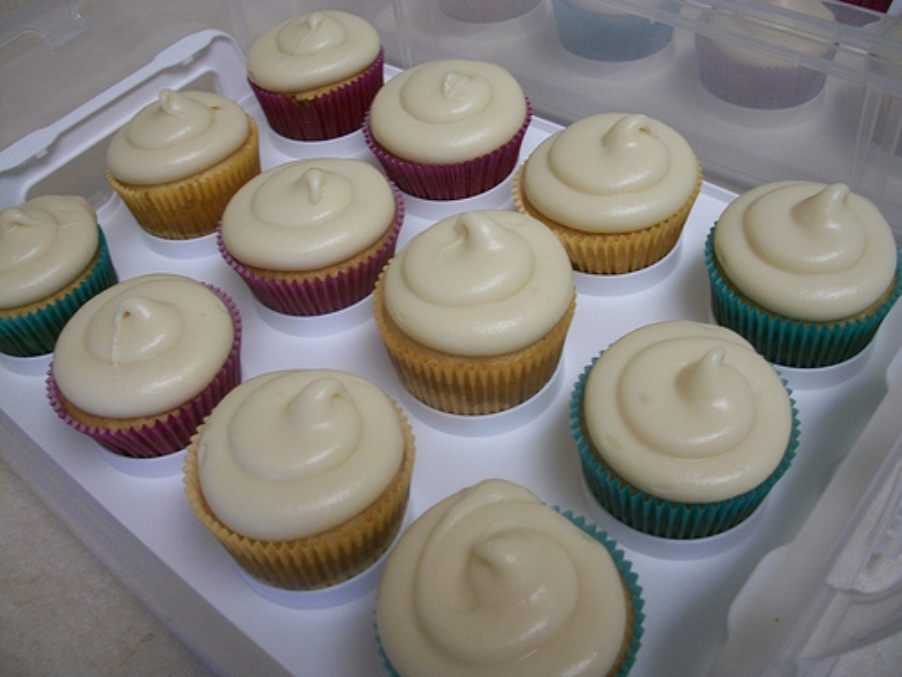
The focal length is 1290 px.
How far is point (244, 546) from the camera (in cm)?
39.9
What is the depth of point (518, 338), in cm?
43.2
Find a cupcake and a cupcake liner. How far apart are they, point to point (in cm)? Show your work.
Cupcake: at (302, 475), depth ≈ 39.8 cm
Cupcake liner: at (312, 549), depth ≈ 39.9 cm
Gap across the image ≈ 2.3 cm
Depth gap = 39.9 - 39.8 = 0.1 cm
Distance = √(gap across the image² + depth gap²) = √(2.3² + 0.1²) = 2.3 cm
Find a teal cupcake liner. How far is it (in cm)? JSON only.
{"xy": [662, 508], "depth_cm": 40.2}
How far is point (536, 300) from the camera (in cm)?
43.5
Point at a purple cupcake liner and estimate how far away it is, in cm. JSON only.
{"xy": [175, 419], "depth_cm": 44.8}
